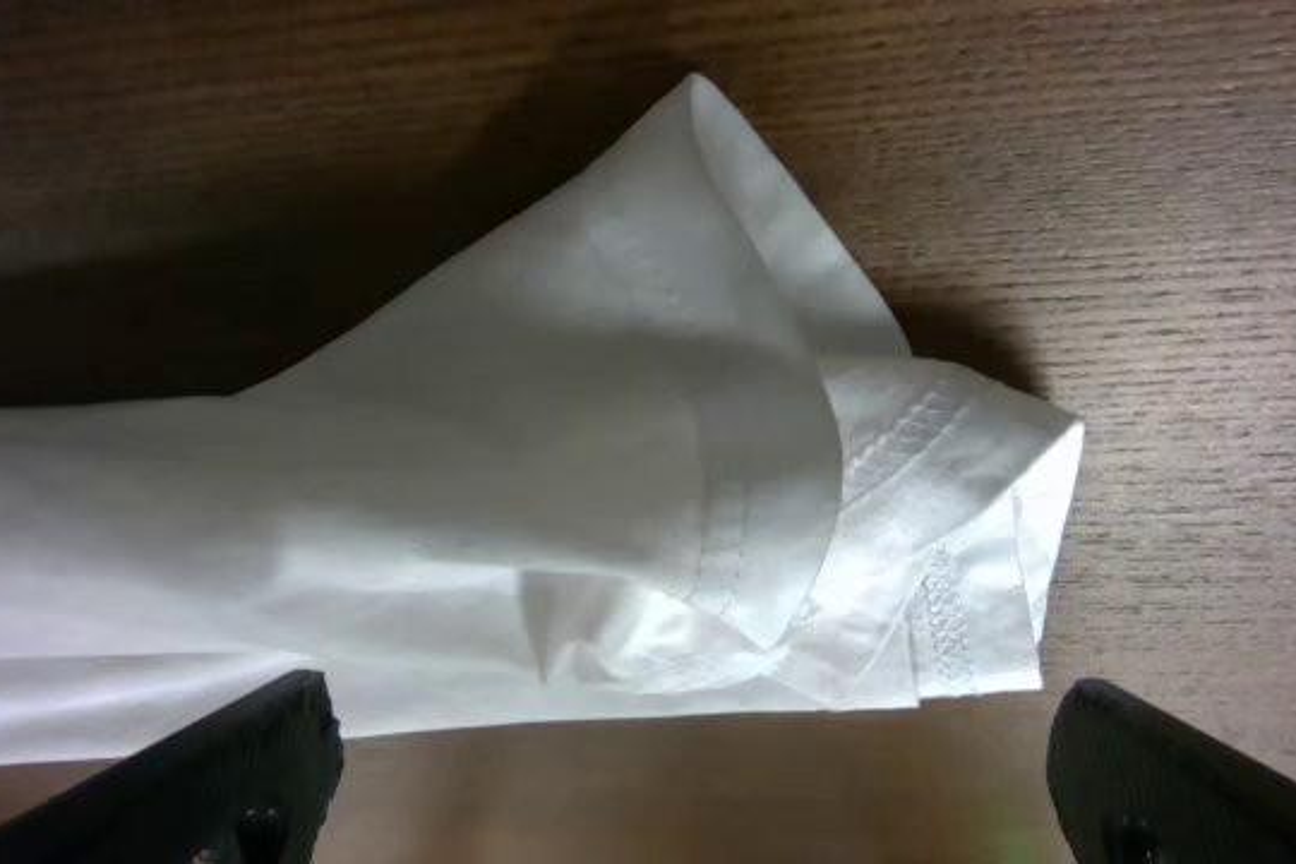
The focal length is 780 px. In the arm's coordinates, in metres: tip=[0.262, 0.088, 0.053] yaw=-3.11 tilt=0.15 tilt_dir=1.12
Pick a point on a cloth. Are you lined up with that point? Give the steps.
Cloth: pixel (618, 493)
Where the gripper would land: (709, 526)
Error right in the picture ≈ -0.015 m
Error up in the picture ≈ 0.003 m
Picture right, in the arm's axes = (cos(yaw), sin(yaw)) = (cos(-3.11), sin(-3.11)) = (-1.000, -0.032)
Picture up, in the arm's axes = (-sin(yaw), cos(yaw)) = (0.032, -1.000)
Move = error right · picture right + error up · picture up = -0.015 · (-1.000, -0.032) + 0.003 · (0.032, -1.000) = (0.015, -0.003) m
Goal = tip + move = (0.262, 0.088) + (0.015, -0.003) = (0.277, 0.085) m
Length of the move = √(0.015² + (-0.003)²) = 0.015 m
Lined up (within 0.02 m)? 0.015 < 0.02, so yes
